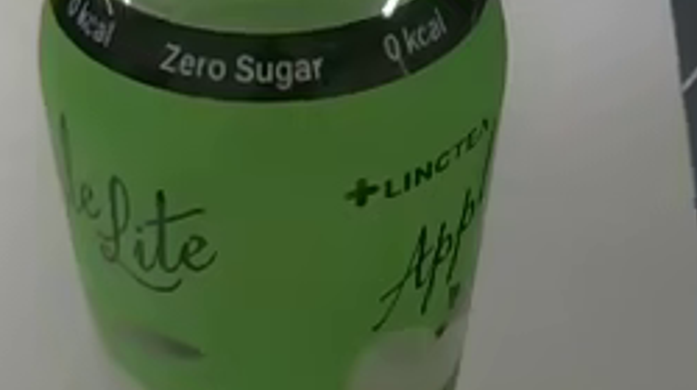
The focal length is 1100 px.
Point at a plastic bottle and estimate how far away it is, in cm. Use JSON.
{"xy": [271, 146], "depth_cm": 12.5}
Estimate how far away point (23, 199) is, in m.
0.342
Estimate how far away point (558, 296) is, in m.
0.320
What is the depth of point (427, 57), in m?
0.128
